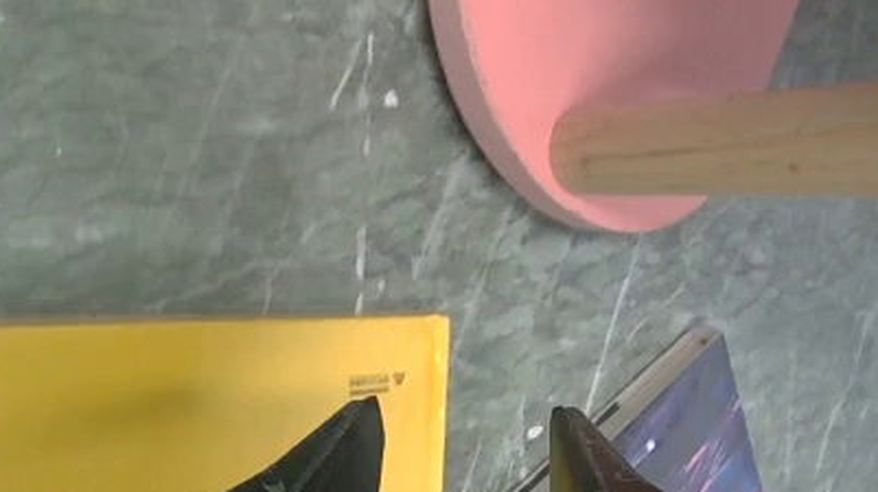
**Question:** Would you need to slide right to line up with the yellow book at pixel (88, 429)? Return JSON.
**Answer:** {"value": false}

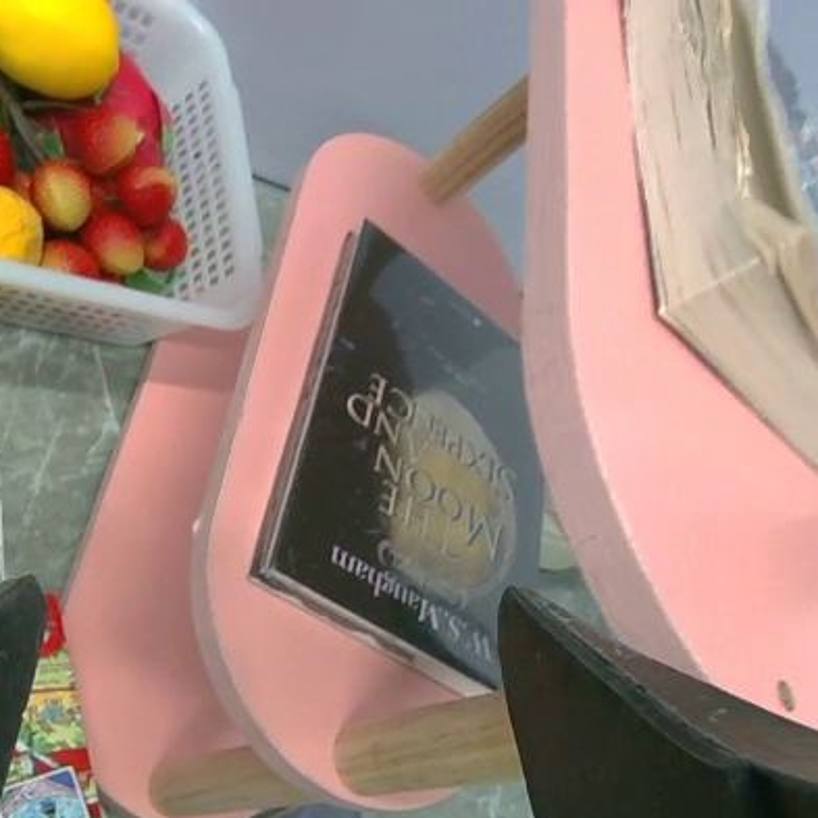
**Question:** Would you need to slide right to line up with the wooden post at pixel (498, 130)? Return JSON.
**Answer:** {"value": true}

